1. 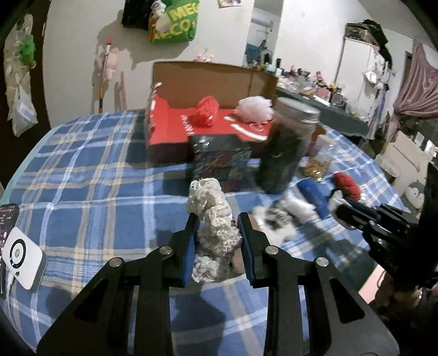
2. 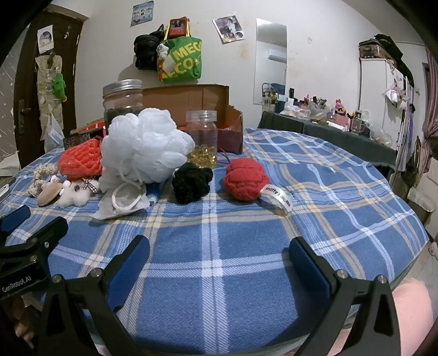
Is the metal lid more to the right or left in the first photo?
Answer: Right.
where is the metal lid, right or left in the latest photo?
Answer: Left.
